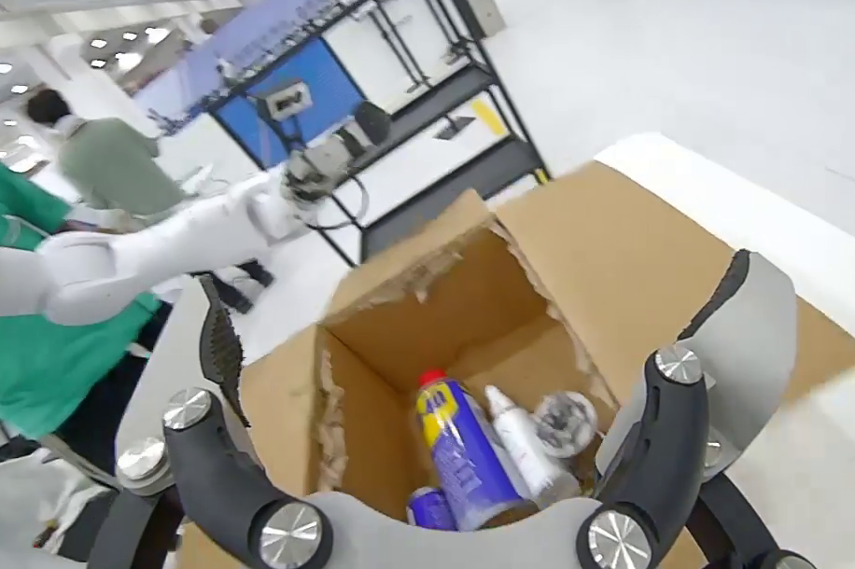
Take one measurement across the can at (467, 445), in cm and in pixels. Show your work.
Actual span: about 6.0 cm
Edge pixels: (432, 461), (495, 434)
Apparent span = sqrt((495 - 432)^2 + (461 - 434)^2) = 69 px
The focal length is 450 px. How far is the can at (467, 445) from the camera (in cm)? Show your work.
Depth = focal length * actual span / apparent span = 450 * 6.0 / 69 = 39.1 cm
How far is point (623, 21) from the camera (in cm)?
297.5
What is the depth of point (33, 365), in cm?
69.4
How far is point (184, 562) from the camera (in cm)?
31.9
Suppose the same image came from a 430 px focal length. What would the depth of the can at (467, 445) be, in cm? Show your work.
Depth = focal length * actual span / apparent span = 430 * 6.0 / 69 = 37.4 cm
